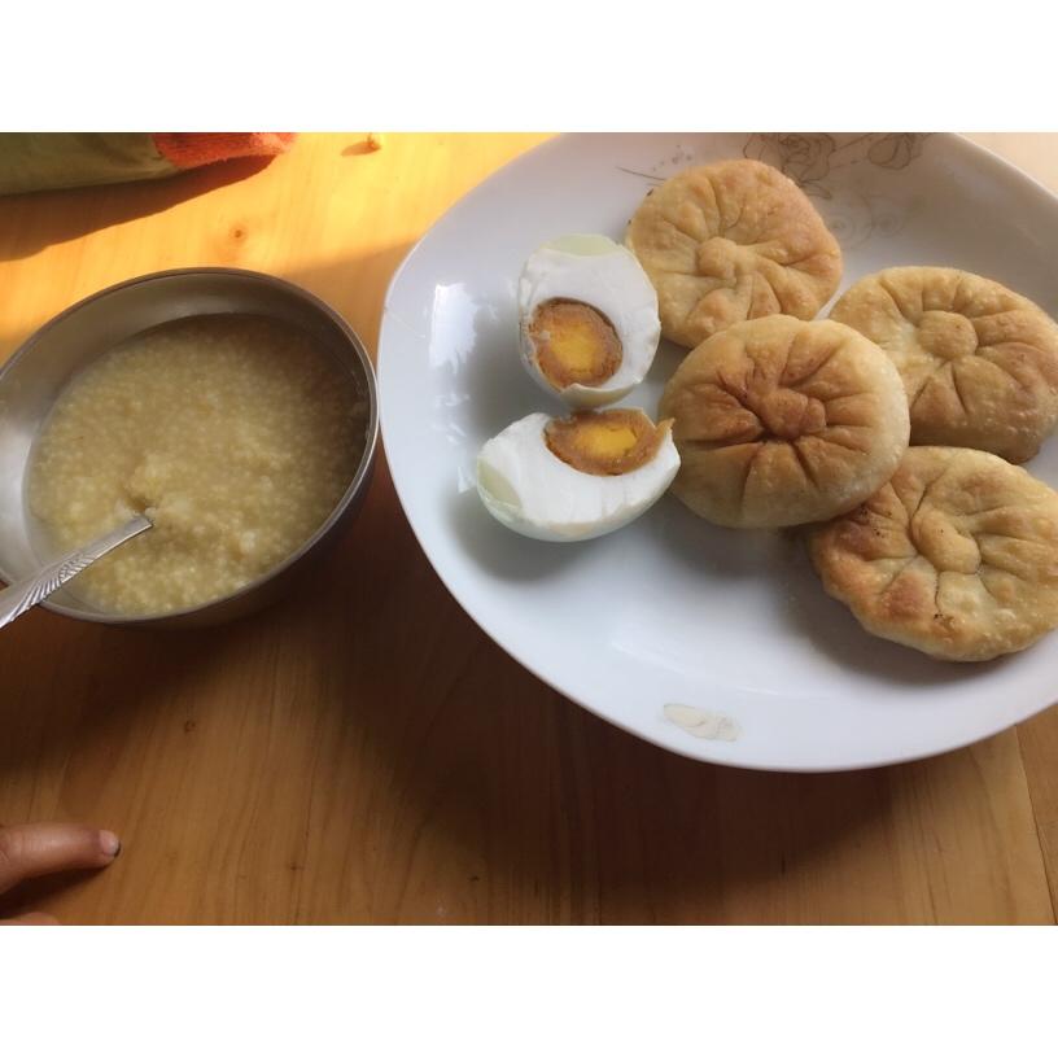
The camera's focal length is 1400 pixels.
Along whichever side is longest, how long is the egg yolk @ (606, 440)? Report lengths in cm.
3.6 centimeters
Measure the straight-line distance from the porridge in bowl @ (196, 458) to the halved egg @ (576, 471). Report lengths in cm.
12.4 centimeters
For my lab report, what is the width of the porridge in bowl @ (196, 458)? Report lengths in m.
0.109 meters
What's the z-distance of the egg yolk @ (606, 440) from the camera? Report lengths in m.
0.423 meters
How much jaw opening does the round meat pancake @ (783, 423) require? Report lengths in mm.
71 millimeters
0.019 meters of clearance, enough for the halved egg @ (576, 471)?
No
